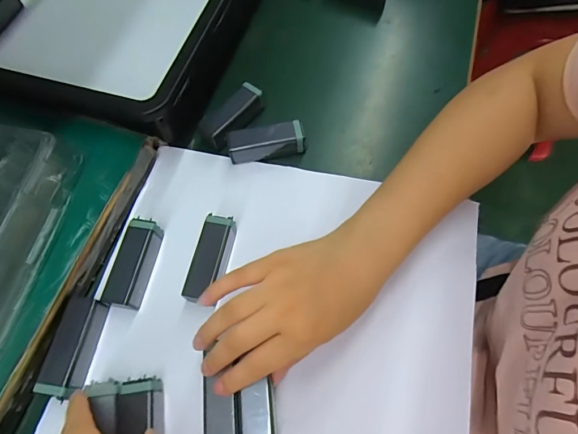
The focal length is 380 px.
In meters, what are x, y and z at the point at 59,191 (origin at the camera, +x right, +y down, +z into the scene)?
(-0.199, -0.022, 0.333)

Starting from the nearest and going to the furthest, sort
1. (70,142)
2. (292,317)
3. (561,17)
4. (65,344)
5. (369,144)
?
(292,317), (65,344), (70,142), (369,144), (561,17)

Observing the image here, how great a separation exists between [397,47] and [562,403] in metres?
0.376

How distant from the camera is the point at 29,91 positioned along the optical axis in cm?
35.1

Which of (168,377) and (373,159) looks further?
(373,159)

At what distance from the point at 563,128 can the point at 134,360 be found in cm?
39.7

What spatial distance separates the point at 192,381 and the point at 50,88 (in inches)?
11.50

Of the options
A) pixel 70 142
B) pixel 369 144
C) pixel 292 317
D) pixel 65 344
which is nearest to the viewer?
pixel 292 317

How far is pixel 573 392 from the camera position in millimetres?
197

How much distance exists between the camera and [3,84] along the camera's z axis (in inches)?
13.63

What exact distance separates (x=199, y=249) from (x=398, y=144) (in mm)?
255

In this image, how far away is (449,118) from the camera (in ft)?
1.040

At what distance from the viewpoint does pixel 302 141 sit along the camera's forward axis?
377mm

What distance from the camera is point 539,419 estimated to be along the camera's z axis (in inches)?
8.19

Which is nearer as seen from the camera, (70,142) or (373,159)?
(70,142)

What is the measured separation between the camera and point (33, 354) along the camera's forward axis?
0.299 meters

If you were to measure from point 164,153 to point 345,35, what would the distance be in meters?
0.259

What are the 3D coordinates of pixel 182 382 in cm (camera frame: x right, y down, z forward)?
(-8.8, 13.7, 31.8)

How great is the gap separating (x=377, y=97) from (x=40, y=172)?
1.101 ft

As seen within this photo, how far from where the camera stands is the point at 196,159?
0.400 meters

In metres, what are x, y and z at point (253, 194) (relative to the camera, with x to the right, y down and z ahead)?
(-0.035, -0.023, 0.387)

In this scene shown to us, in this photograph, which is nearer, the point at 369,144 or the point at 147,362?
the point at 147,362

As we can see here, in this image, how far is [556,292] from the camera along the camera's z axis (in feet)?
0.776
